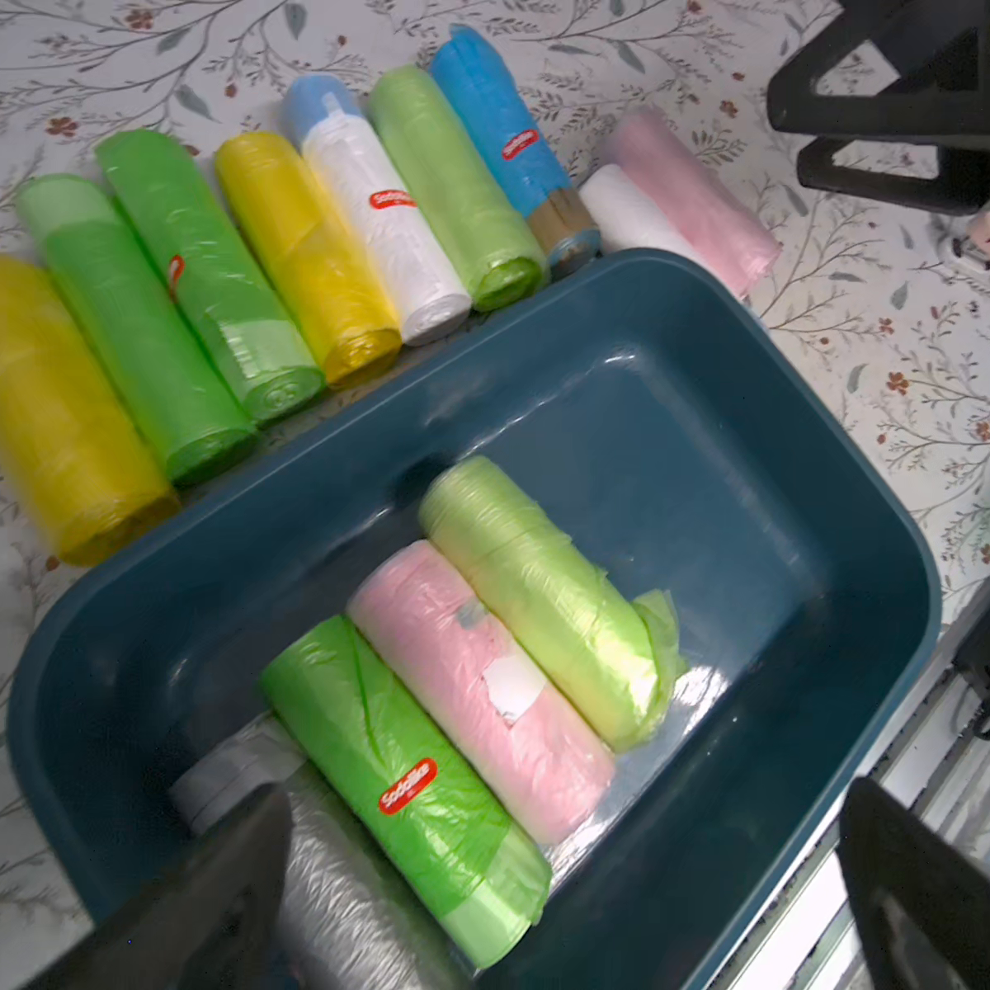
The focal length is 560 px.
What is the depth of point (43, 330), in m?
0.241
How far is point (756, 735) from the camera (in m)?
0.292
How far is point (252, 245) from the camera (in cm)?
29.4
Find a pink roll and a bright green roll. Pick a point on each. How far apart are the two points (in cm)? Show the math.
Pink roll: at (449, 648), depth ≈ 23.3 cm
Bright green roll: at (482, 232), depth ≈ 30.6 cm
Offset across the image ≈ 19.6 cm
Depth offset = 30.6 − 23.3 = 7.3 cm
Distance = √(offset across the image² + depth offset²) = √(19.6² + 7.3²) = 20.9 cm
